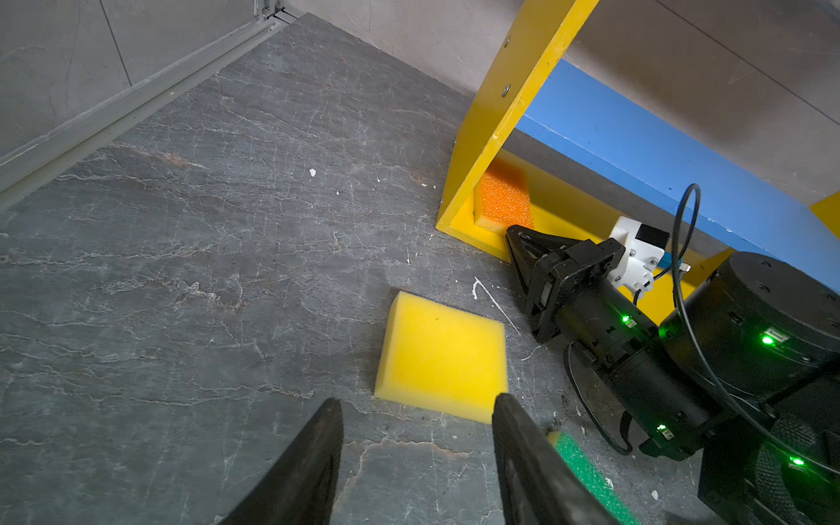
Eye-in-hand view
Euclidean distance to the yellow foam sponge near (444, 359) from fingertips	0.130 m
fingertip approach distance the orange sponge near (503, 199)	0.278 m
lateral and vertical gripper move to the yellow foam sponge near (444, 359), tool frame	Right 0.021 m; down 0.079 m
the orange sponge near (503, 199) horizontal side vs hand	Right
